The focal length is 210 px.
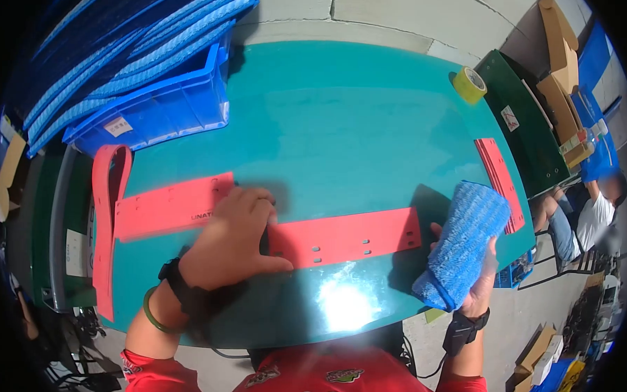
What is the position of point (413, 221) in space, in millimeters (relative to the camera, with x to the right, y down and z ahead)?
(152, 39, 300)

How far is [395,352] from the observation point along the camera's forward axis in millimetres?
376

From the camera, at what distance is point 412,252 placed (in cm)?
29.1

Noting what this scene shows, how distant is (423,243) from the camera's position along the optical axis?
0.971ft

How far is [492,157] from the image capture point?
0.347 meters

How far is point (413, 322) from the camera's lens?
91.6 cm

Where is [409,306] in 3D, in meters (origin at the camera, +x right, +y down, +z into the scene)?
(0.142, 0.167, 0.266)

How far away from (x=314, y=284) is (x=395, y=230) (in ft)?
0.450

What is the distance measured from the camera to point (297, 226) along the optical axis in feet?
0.921

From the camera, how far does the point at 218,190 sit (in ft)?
0.885

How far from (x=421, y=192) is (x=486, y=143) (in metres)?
0.245

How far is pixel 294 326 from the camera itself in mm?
251

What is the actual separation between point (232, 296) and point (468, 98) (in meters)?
0.697

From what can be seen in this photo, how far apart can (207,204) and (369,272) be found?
0.787 ft

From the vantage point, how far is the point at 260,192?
0.857 feet

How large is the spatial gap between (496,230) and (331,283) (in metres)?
0.228

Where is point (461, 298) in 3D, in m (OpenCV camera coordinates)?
(0.171, 0.120, 0.184)

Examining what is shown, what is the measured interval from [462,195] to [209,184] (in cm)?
33.4
